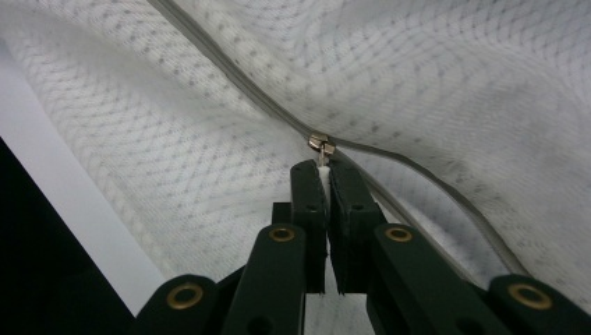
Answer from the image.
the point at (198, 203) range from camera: 0.118 m
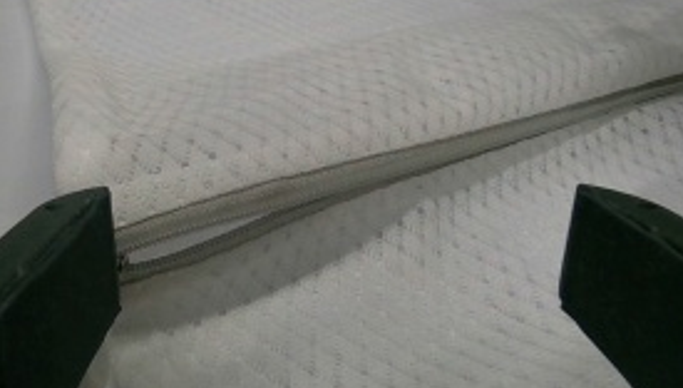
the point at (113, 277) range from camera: 0.090 m
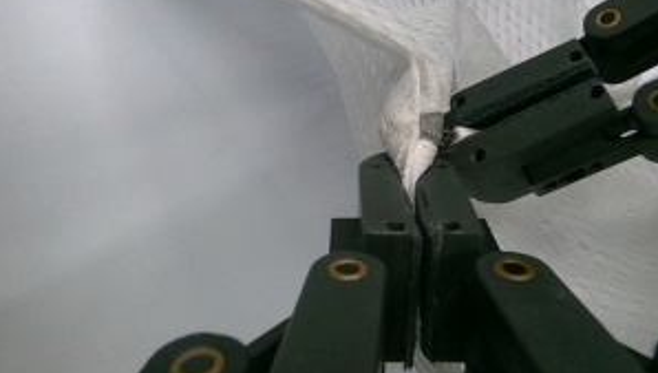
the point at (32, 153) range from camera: 0.156 m
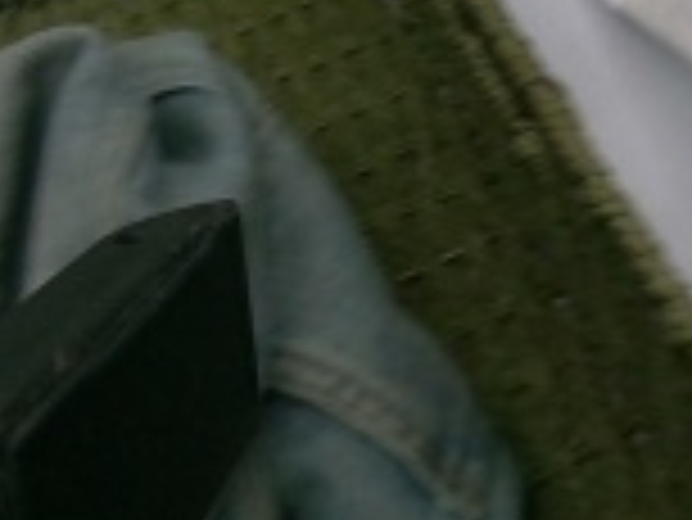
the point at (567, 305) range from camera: 0.253 m
